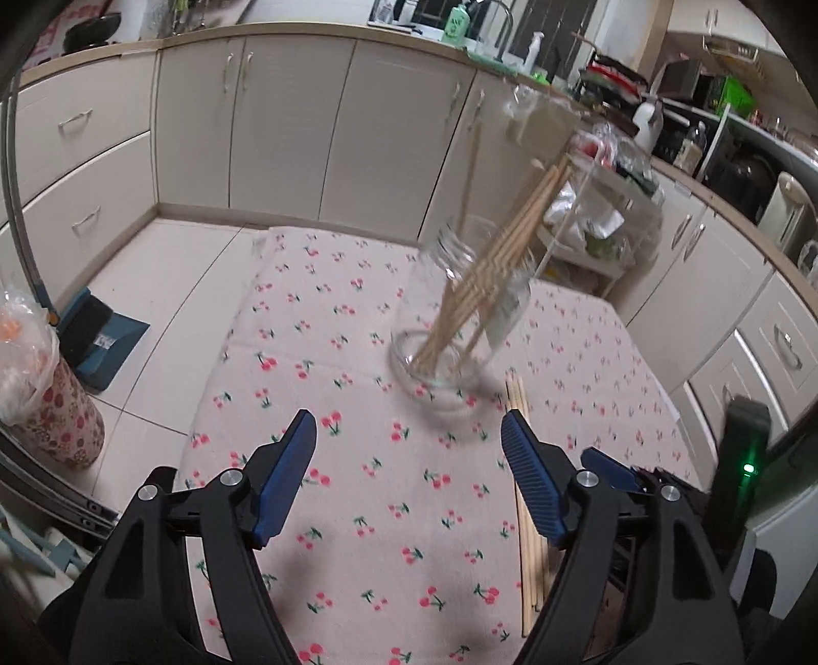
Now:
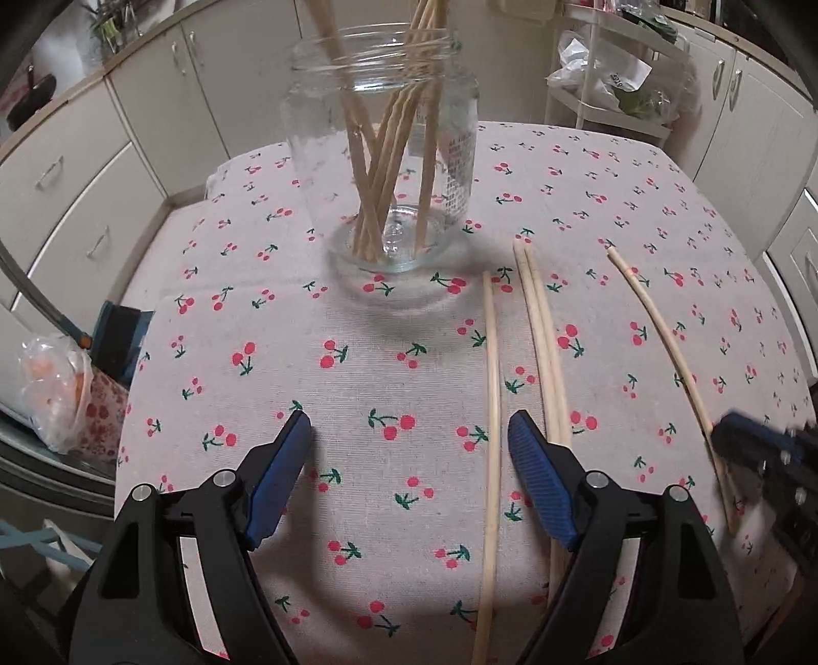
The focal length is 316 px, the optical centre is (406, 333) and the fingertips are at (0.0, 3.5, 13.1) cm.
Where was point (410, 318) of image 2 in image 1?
[446, 417]
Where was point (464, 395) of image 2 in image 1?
[477, 469]
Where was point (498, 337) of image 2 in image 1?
[495, 436]
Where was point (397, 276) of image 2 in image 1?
[436, 388]
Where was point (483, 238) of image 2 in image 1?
[486, 370]
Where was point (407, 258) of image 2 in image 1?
[442, 376]
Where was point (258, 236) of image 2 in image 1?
[328, 323]
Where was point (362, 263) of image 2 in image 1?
[415, 373]
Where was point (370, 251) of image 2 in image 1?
[424, 368]
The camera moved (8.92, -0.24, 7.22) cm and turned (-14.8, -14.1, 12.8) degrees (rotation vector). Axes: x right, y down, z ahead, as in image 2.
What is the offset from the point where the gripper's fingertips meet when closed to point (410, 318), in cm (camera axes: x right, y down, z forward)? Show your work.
Same point in image 1: (446, 417)
Lens distortion: small
Corrected for the turn = (446, 417) rotated by (14.8, 14.1, -12.8) degrees = (536, 316)
Parallax in x = 536 − 410 = 126 px
Pixels from centre = 536 − 406 = 130 px
Depth = (focal length × move right − pixels from centre × move ahead) ÷ parallax = (316 × 8.92 − 130 × 7.22) ÷ 126 = (2818.72 − 938.6) ÷ 126 = 1880.12 ÷ 126 = 14.9 cm
Right of the camera = (x − centre x) × depth ÷ focal length = (410 − 406) × 14.9 ÷ 316 = 0.2 cm
Down from the camera = (y − centre y) × depth ÷ focal length = (318 − 333) × 14.9 ÷ 316 = -0.7 cm
From the fingertips = (right, down, depth) − fingertips = (0.2, -0.7, 14.9) − (0.0, 3.5, 13.1) = (0.2, -4.2, 1.8) cm
Would the fingertips close on that exact spot? no
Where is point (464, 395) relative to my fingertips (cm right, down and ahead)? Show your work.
Same point in image 1: (477, 469)
Lens distortion: too large to triangulate
Depth ≈ 12.7 cm
Right of the camera = (x − centre x) × depth ÷ focal length = (464 − 406) × 12.7 ÷ 316 = 2.3 cm
Down from the camera = (y − centre y) × depth ÷ focal length = (395 − 333) × 12.7 ÷ 316 = 2.5 cm
From the fingertips = (right, down, depth) − fingertips = (2.3, 2.5, 12.7) − (0.0, 3.5, 13.1) = (2.3, -1.0, -0.4) cm
Would the fingertips close on that exact spot? maybe
